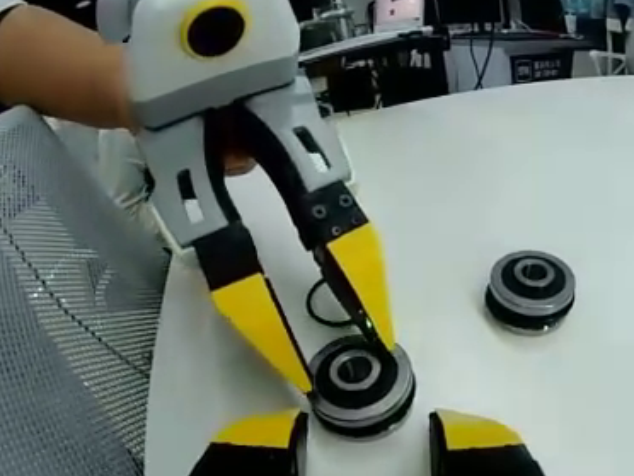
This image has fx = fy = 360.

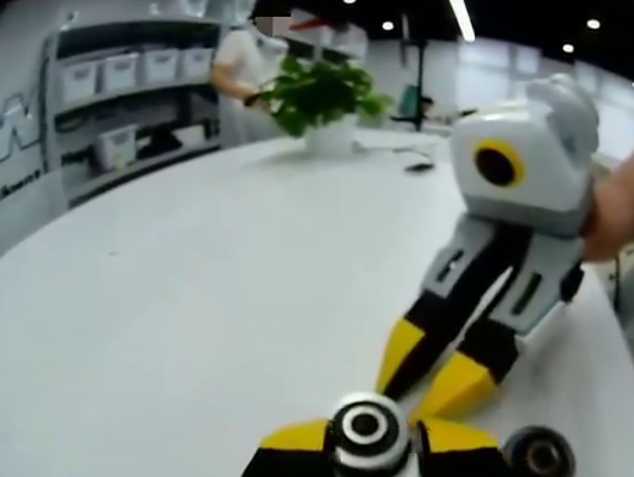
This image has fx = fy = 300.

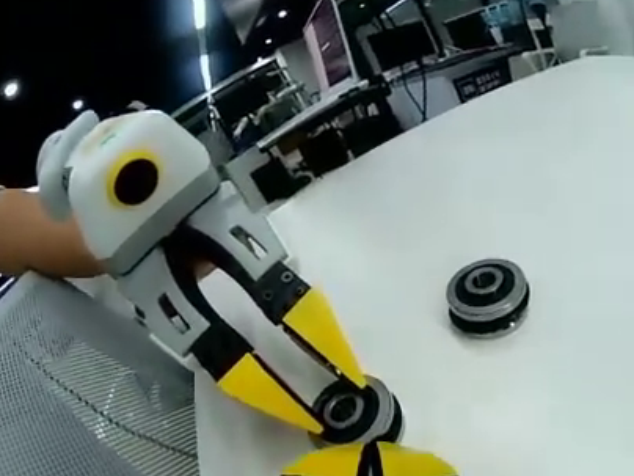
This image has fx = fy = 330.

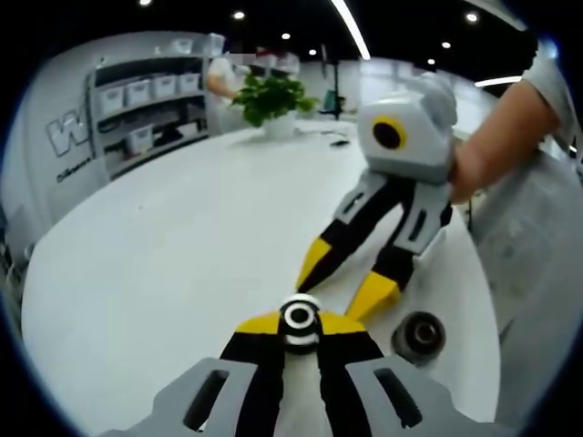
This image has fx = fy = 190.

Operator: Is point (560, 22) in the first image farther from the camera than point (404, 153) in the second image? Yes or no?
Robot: Yes.
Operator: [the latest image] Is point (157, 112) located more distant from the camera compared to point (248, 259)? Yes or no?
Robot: Yes.
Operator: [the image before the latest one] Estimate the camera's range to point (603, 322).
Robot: 105 millimetres.
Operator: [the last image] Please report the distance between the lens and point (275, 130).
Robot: 750 millimetres.
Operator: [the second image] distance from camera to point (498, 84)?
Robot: 3811 millimetres.
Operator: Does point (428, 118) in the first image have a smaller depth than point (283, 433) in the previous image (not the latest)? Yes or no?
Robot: No.
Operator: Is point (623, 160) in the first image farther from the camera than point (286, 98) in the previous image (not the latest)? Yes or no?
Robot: No.
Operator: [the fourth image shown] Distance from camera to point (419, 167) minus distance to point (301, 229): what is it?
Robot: -117 millimetres.
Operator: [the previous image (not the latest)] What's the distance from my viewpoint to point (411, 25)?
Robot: 2261 millimetres.
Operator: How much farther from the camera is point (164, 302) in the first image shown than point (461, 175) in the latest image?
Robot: 104 millimetres.
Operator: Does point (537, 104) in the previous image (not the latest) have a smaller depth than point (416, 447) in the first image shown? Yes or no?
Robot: No.
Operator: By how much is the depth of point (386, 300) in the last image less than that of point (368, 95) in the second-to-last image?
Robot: 583 millimetres.
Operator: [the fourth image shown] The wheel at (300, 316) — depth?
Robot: 121 millimetres.
